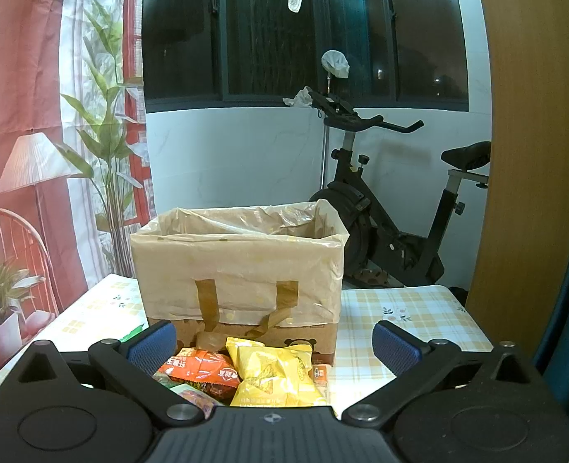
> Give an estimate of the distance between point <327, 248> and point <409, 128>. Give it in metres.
Approx. 1.24m
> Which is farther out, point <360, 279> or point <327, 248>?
Point <360, 279>
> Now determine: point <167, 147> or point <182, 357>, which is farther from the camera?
Point <167, 147>
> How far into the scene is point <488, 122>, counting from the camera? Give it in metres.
Approx. 1.08m
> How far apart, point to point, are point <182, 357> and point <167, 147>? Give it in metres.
Approx. 1.13m
